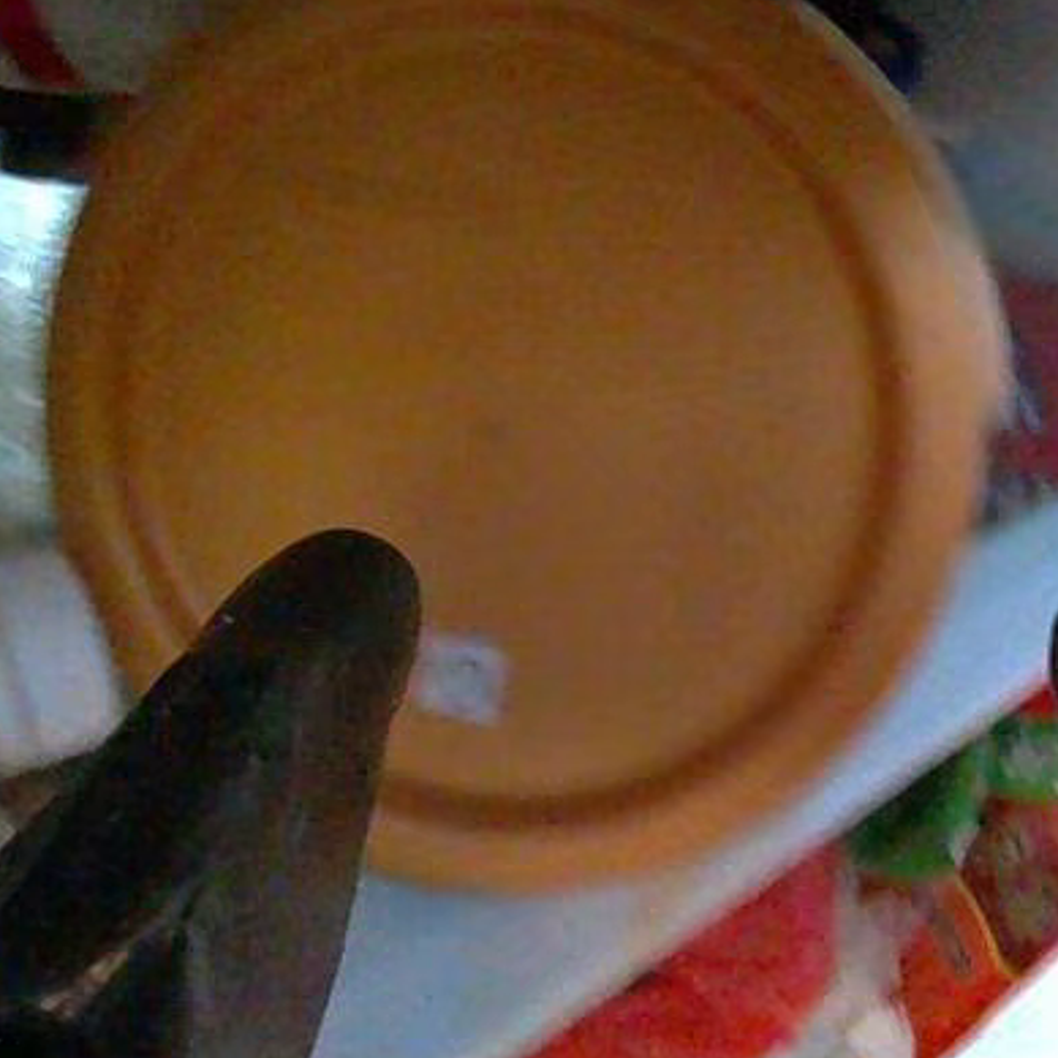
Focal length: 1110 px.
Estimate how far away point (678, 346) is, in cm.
14.0
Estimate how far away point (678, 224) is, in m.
0.138
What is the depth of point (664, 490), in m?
0.144
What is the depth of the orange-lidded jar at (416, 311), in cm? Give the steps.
Real size ~ 12.2 cm
Edges: (135, 109), (904, 664)
Size in pixels = sqrt((904 - 135)**2 + (664 - 109)**2) = 948 px
Distance from the camera = focal length * real size / size in pixels = 1110 * 12.2 / 948 = 14.3 cm
